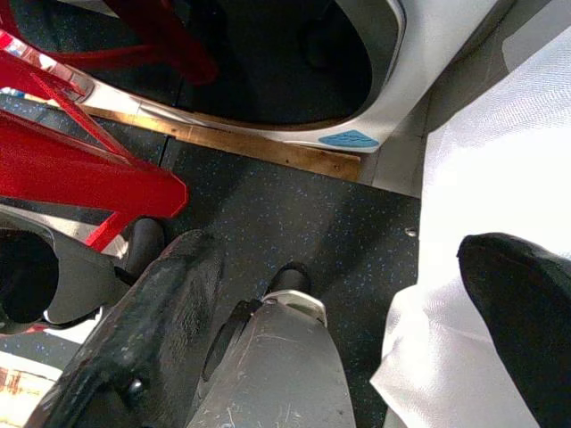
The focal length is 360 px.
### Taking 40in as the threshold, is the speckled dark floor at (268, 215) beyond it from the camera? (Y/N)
N.

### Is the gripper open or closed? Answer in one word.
Open

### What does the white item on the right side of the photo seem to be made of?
It seems to be made of woven fabric.

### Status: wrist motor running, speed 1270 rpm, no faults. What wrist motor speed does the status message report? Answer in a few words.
1270 rpm

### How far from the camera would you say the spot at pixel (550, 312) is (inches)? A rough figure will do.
About 3in.

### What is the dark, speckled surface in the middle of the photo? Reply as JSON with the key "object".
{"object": "floor"}

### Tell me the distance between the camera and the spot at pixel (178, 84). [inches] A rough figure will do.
About 25in.

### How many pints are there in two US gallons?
There are 16 pints in two US gallons.

